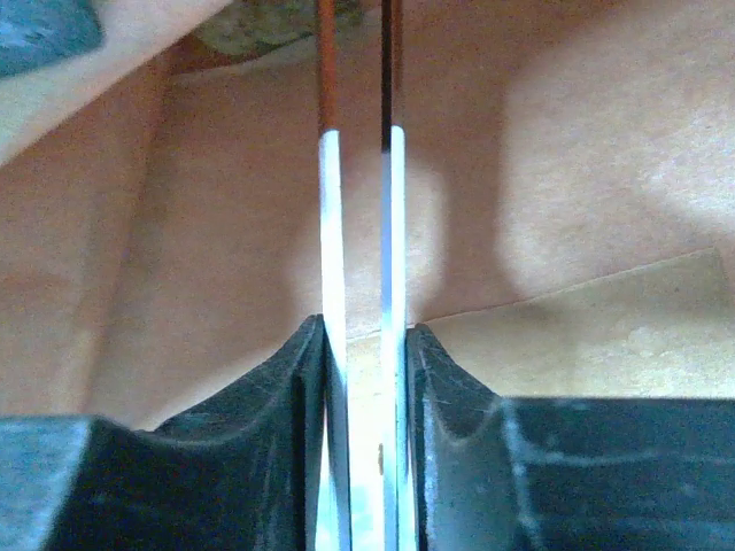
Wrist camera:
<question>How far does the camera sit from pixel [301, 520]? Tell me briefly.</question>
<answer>Approximately 0.096 metres.</answer>
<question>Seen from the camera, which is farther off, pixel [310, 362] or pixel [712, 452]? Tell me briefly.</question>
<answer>Pixel [310, 362] sits farther back.</answer>
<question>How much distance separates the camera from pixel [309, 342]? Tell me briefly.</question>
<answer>It's 0.123 metres away.</answer>
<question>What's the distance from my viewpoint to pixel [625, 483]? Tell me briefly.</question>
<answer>That's 0.031 metres.</answer>
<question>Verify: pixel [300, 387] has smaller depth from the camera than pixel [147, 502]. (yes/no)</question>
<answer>no</answer>
